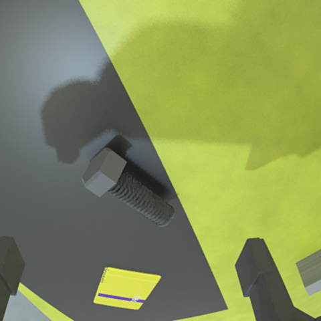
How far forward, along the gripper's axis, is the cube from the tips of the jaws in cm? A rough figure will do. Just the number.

4

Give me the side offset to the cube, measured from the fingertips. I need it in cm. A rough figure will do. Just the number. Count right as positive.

18

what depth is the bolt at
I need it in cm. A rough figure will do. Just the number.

15

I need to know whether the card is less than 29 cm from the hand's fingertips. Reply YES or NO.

YES

